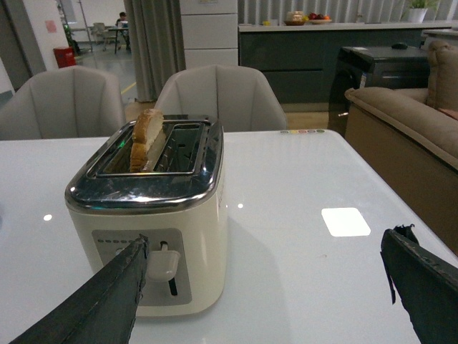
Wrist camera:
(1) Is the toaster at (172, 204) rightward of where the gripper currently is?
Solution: no
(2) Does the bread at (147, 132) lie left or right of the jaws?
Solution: Left, no doubt.
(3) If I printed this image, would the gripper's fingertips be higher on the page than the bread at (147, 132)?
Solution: No.
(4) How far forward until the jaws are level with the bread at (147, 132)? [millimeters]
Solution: The bread at (147, 132): 233 millimeters.
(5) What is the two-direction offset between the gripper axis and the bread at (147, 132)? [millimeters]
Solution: It's 105 millimeters left and 52 millimeters down in the gripper's frame.
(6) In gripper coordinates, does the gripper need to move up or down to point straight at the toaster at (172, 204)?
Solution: You'd move down.
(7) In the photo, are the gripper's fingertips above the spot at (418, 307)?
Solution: Yes.
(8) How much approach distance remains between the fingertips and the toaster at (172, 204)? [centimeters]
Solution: The toaster at (172, 204): 12.6 centimeters.
